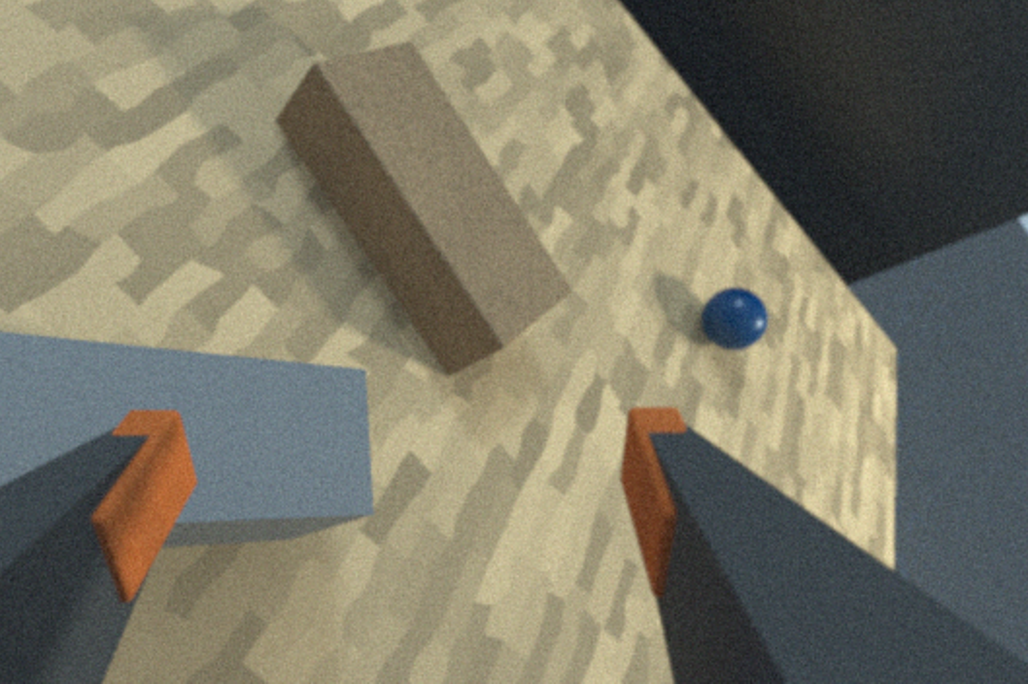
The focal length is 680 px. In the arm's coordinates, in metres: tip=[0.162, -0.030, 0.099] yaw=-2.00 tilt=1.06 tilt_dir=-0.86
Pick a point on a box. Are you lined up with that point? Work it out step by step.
Box: pixel (422, 203)
Going straight down, the gripper lands at: (271, 503)
Gap right in the picture ≈ 0.056 m
Gap up in the picture ≈ 0.135 m
Picture right, in the arm's axes = (cos(yaw), sin(yaw)) = (cos(-2.00), sin(-2.00)) = (-0.416, -0.909)
Picture up, in the arm's axes = (-sin(yaw), cos(yaw)) = (0.909, -0.416)
Move = gap right * picture right + gap up * picture up = 0.056 * (-0.416, -0.909) + 0.135 * (0.909, -0.416) = (0.099, -0.107) m
New position = tip + move = (0.162, -0.030) + (0.099, -0.107) = (0.261, -0.137) m
Distance to move = sqrt(0.099^2 + (-0.107)^2) = 0.146 m
Lined up (within 0.02 m)? 0.146 >= 0.02, so no
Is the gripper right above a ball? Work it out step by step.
Ball: pixel (733, 319)
Going straight down, the gripper lands at: (271, 503)
Gap right in the picture ≈ 0.299 m
Gap up in the picture ≈ 0.156 m
Picture right, in the arm's axes = (cos(yaw), sin(yaw)) = (cos(-2.00), sin(-2.00)) = (-0.416, -0.909)
Picture up, in the arm's axes = (-sin(yaw), cos(yaw)) = (0.909, -0.416)
Move = gap right * picture right + gap up * picture up = 0.299 * (-0.416, -0.909) + 0.156 * (0.909, -0.416) = (0.017, -0.337) m
New position = tip + move = (0.162, -0.030) + (0.017, -0.337) = (0.179, -0.367) m
Distance to move = sqrt(0.017^2 + (-0.337)^2) = 0.337 m
Lined up (within 0.02 m)? 0.337 >= 0.02, so no
